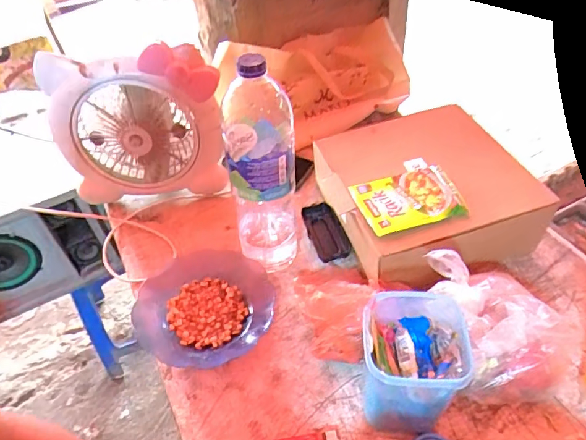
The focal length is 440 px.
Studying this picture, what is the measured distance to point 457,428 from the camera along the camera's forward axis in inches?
20.06

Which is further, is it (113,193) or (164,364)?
(113,193)

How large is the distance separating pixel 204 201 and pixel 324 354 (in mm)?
365

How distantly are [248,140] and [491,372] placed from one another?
0.414 m

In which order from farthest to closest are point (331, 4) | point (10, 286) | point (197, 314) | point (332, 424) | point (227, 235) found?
1. point (10, 286)
2. point (331, 4)
3. point (227, 235)
4. point (197, 314)
5. point (332, 424)

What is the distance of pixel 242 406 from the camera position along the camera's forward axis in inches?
21.09

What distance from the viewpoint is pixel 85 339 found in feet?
5.132

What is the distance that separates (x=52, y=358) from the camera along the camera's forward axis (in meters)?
1.540

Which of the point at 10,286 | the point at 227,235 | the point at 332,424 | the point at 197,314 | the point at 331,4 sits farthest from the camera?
the point at 10,286

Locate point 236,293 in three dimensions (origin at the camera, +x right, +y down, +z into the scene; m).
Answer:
(-0.081, 0.105, 0.640)

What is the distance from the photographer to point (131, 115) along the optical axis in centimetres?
71.8

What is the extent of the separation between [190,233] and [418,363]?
0.433 metres

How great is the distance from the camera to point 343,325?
0.510 metres

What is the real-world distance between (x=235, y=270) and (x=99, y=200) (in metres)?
0.286

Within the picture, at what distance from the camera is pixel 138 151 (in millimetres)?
705

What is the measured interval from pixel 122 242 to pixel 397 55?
27.26 inches

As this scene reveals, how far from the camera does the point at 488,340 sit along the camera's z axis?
1.502 ft

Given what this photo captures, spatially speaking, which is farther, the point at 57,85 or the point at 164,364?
the point at 57,85

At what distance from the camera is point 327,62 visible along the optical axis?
38.42 inches

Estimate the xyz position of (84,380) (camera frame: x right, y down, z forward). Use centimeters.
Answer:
(-69.6, 53.5, 148.4)

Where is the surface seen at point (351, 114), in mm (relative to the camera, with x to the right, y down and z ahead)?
(122, -220, 928)

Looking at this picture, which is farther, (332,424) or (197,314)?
(197,314)

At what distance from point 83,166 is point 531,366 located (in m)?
0.699
